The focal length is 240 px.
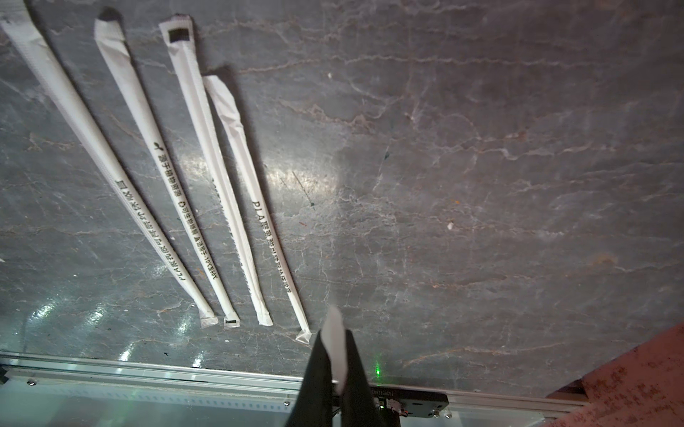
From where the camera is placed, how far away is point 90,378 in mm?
334

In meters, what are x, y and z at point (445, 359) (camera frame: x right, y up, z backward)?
(0.129, -0.169, -0.288)

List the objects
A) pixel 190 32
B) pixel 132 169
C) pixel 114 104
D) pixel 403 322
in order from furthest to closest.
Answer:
pixel 403 322, pixel 132 169, pixel 114 104, pixel 190 32

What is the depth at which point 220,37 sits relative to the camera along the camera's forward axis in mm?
108

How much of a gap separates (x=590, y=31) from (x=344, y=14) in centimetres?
10.7

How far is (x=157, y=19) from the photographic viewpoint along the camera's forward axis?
104 millimetres

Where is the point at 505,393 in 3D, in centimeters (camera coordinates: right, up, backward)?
(24.4, -25.0, -34.7)

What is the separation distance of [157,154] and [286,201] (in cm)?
7.6

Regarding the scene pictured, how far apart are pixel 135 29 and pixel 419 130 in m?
0.141

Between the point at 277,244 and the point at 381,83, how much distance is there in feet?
0.393

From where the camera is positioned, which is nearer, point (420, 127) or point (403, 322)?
point (420, 127)

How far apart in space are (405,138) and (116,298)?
0.287 metres

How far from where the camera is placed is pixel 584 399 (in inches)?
14.33

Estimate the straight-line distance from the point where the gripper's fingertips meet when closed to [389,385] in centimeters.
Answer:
33.5

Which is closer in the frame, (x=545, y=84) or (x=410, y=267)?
(x=545, y=84)

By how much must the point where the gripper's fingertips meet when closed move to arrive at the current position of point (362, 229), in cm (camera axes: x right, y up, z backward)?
(1.7, 3.7, -7.7)

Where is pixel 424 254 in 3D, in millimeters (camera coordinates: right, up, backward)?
(67, -33, -186)

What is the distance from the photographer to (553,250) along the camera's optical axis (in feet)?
0.593

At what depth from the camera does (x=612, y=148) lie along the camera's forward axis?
135 millimetres

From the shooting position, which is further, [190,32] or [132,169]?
[132,169]

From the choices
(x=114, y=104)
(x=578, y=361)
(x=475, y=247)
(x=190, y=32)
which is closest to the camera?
(x=190, y=32)

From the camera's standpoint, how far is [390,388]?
1.178ft

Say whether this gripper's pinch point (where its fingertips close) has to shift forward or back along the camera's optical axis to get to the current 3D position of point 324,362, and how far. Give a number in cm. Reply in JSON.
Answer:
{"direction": "back", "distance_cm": 1.7}

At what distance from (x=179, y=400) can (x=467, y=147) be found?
0.506 meters

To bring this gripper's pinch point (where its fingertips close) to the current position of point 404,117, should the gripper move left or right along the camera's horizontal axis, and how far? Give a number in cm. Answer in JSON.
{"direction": "right", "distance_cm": 3.5}

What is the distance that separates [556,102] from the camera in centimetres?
12.1

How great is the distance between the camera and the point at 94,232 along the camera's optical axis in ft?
0.583
